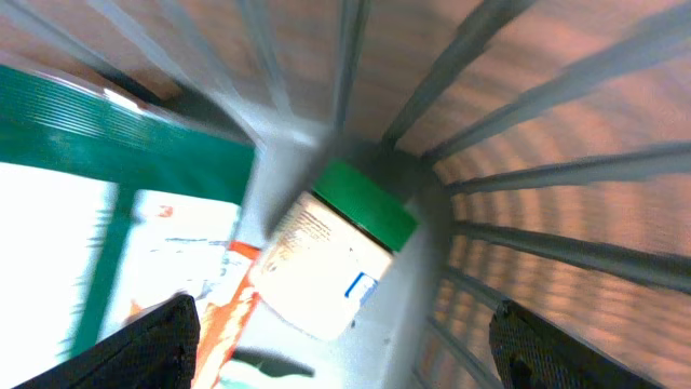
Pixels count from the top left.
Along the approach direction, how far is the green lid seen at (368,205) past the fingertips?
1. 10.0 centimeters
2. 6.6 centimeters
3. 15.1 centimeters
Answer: 1. 10.0 centimeters
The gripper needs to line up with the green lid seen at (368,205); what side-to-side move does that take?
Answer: 1.2 centimeters to the right
